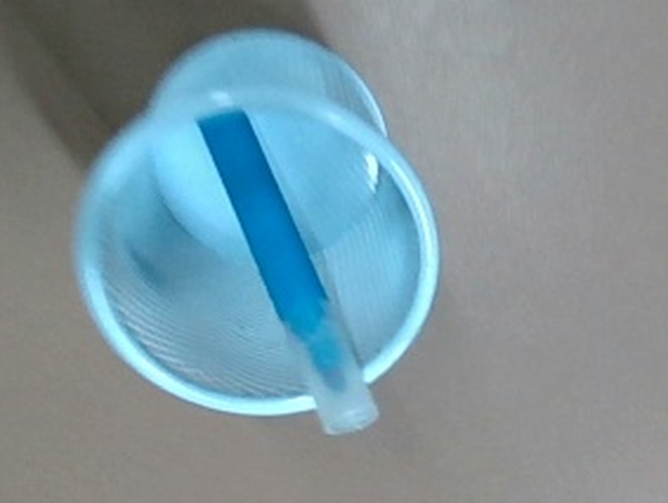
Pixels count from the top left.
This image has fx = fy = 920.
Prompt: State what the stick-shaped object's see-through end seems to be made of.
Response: It seems to be made of translucent plastic.

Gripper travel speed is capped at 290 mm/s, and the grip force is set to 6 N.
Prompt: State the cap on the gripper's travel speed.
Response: The gripper's travel speed is capped at 290 mm/s.

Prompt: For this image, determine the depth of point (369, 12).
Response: Approximately 30.8 cm

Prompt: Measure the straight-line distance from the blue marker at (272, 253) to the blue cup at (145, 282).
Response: Approximately 3.8 cm

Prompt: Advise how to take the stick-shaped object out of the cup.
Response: Pinch the end past the rim

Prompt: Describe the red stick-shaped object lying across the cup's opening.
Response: The stick-shaped object is blue rather than red, with a see-through end.

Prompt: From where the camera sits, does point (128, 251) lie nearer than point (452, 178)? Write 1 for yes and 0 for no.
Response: 1

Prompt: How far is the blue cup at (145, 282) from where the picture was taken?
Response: Approximately 26.8 cm

